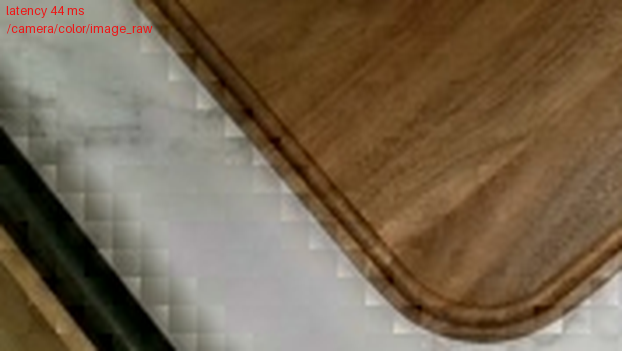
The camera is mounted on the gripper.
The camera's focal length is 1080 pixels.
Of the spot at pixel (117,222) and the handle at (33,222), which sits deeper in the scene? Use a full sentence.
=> Looking at the spot at pixel (117,222) and the handle at (33,222), the one further back is the spot at pixel (117,222).
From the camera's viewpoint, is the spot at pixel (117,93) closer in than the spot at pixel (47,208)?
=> No
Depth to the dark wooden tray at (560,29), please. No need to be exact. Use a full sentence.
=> The dark wooden tray at (560,29) appears at a camera distance of 45 centimeters.
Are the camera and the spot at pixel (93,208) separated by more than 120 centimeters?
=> No
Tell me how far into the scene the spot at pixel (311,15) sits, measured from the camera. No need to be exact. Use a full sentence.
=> Relative to the camera, the spot at pixel (311,15) sits at a depth of 47 centimeters.
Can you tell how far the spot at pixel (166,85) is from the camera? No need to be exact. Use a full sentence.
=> The scene depth at the spot at pixel (166,85) is 50 centimeters.
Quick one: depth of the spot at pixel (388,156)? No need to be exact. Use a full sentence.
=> The distance from the camera to the spot at pixel (388,156) is 46 centimeters.
